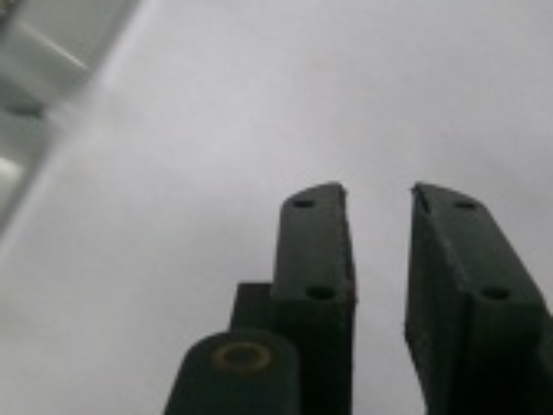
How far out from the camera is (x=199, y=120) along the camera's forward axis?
0.15m

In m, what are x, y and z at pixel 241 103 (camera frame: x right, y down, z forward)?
(-0.007, -0.022, 0.152)

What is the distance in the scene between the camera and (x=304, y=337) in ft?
0.24

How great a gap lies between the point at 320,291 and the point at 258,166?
0.264ft

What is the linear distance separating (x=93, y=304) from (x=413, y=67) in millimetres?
87

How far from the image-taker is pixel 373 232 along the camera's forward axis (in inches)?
5.97

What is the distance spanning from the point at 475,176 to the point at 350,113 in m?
0.03

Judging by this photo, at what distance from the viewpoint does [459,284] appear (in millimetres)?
74

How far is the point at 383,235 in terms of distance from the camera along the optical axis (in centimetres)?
15.2

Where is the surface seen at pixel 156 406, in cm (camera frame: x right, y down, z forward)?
(-2.7, 4.5, 16.3)

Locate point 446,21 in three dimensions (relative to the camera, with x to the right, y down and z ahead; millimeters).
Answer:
(35, -38, 145)

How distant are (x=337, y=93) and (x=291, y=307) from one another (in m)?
0.09

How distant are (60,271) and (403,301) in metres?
0.08

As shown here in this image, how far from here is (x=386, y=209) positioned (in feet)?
0.49

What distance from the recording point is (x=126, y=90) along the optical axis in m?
0.15

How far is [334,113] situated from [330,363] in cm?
8.5

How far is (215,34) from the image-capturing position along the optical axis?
0.15m

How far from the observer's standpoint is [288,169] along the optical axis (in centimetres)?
15.3
